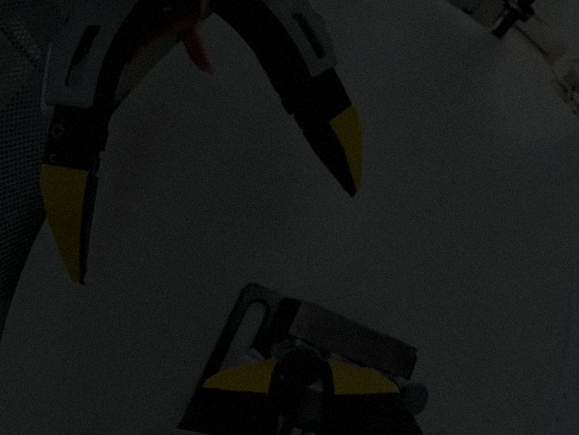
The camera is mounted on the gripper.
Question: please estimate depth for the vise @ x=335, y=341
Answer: About 14.8 centimetres.

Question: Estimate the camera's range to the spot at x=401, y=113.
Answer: About 27.6 centimetres.

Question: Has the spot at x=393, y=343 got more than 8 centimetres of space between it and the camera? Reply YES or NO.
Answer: YES.

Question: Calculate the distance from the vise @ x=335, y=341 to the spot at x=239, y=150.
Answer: About 15.2 centimetres.

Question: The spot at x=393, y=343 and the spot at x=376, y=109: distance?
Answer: About 21.5 centimetres.

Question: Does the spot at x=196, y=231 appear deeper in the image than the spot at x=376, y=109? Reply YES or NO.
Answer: NO.

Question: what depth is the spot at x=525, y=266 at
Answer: About 25.6 centimetres.

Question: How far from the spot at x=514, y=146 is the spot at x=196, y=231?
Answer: About 41.7 centimetres.

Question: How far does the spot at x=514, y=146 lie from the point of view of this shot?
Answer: About 32.0 centimetres.

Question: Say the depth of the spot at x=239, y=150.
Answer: About 22.1 centimetres.

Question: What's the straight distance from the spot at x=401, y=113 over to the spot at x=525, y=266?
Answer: About 22.6 centimetres.

